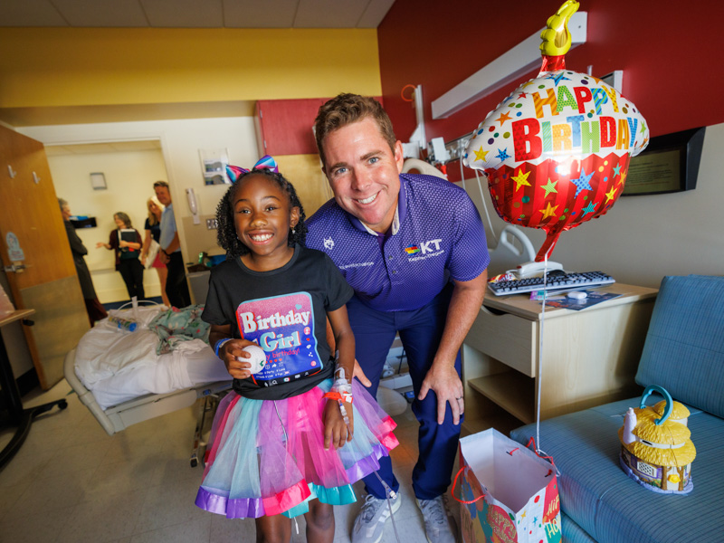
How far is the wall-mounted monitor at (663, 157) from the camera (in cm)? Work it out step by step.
Endpoints: (622, 195), (705, 128)
Real size ≈ 35.9 cm
Apparent size = sqrt((705 - 622)^2 + (195 - 128)^2) = 107 px
Focal length ≈ 360 px
Distance from the camera = focal length * real size / apparent size = 360 * 35.9 / 107 = 120.8 cm
